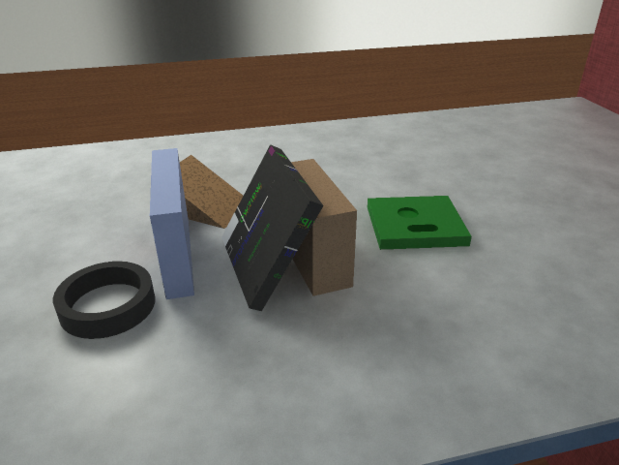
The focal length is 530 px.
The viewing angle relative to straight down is 57 degrees.
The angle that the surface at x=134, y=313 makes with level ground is 89 degrees.
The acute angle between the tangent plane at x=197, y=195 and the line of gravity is 60 degrees.
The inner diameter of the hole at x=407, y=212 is 3cm.
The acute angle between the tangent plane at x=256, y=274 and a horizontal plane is 59 degrees.
